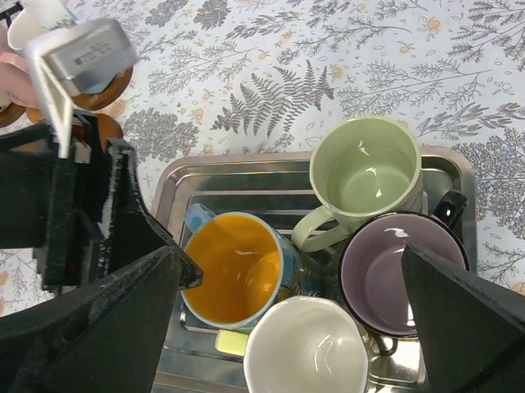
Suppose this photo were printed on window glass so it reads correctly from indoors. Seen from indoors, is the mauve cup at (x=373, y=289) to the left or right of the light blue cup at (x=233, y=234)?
right
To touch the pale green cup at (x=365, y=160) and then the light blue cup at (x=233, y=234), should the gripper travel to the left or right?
left
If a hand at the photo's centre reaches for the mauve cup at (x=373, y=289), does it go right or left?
right
